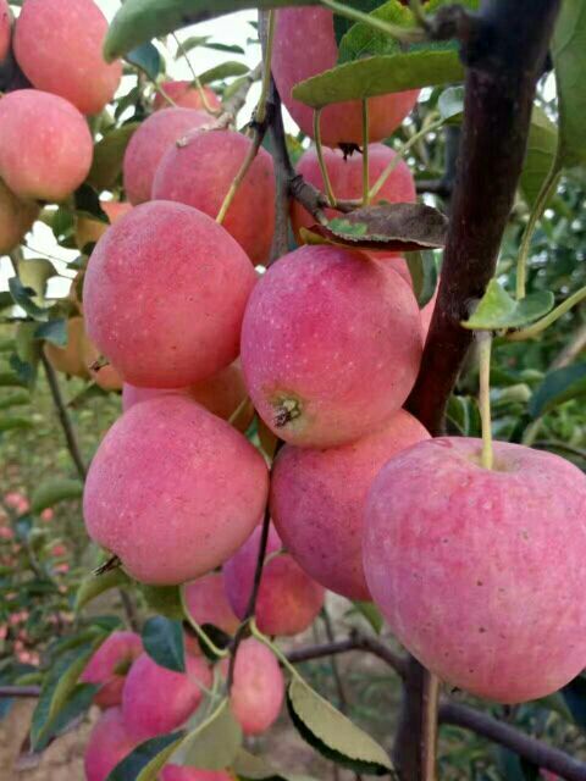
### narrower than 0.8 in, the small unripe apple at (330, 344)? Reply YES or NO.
NO

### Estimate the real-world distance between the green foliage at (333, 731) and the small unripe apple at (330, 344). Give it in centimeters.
Close to 14.0 cm.

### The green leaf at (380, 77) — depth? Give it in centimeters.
Its depth is about 26.8 cm.

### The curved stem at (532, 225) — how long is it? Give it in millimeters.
Approximately 38 mm.

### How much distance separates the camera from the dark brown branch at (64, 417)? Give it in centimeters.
The camera is 60.3 cm from the dark brown branch at (64, 417).

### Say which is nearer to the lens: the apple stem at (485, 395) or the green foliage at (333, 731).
I'd say the apple stem.

